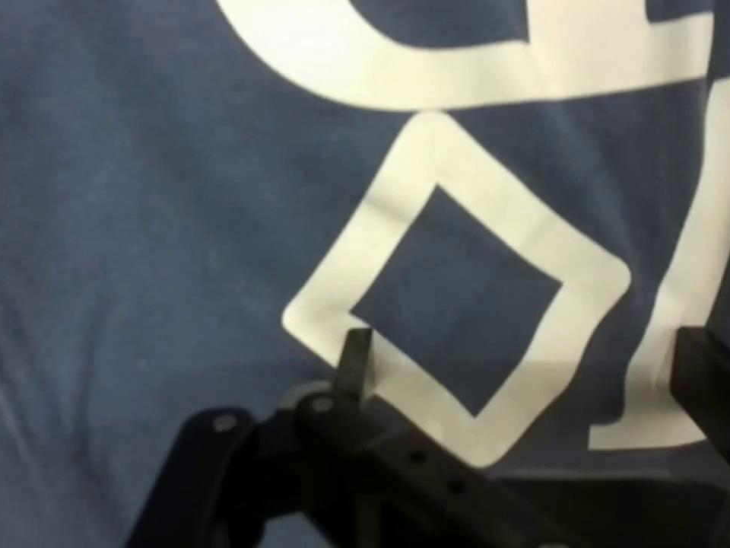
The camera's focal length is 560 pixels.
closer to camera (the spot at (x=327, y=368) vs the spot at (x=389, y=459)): The spot at (x=389, y=459).
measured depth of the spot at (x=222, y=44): 14.5 cm.
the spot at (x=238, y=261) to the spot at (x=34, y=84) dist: 6.9 cm.
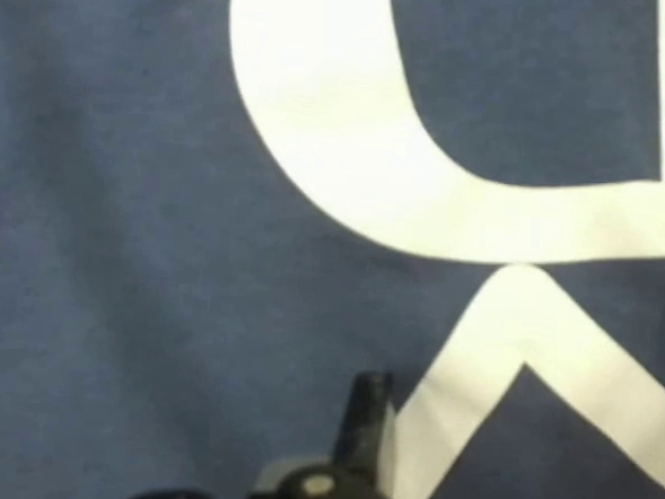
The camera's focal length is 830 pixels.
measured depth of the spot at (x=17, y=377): 18.1 cm.
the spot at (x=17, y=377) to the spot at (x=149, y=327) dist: 3.1 cm.
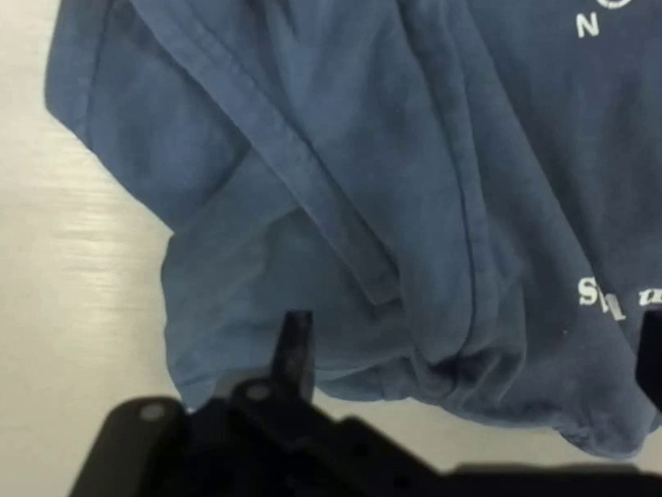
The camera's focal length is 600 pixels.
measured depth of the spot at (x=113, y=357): 27.2 cm.
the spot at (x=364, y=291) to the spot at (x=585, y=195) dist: 8.6 cm.
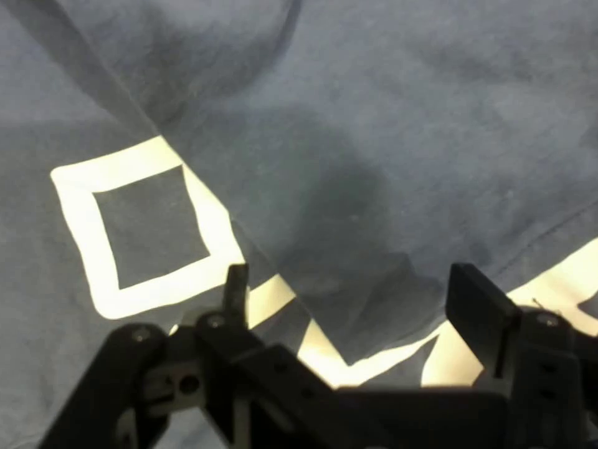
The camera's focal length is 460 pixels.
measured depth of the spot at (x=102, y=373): 9.5 cm.
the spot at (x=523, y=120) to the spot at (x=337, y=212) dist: 8.2 cm.
